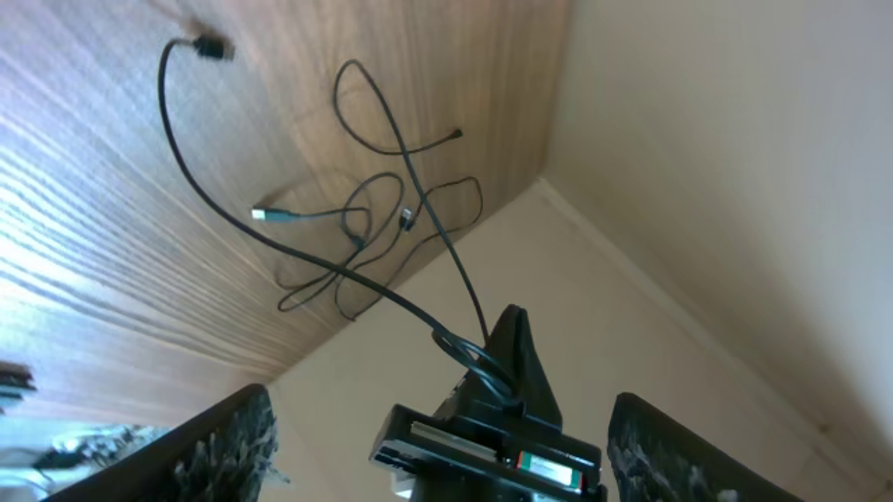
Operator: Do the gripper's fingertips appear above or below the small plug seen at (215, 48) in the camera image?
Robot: Below
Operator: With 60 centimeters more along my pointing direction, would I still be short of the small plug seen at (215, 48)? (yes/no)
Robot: No
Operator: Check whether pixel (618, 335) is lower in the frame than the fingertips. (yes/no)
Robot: No
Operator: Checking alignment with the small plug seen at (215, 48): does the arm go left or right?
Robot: Left
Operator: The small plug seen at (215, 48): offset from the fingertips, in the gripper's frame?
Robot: Left: 17.4 centimeters / up: 6.2 centimeters / forward: 29.8 centimeters
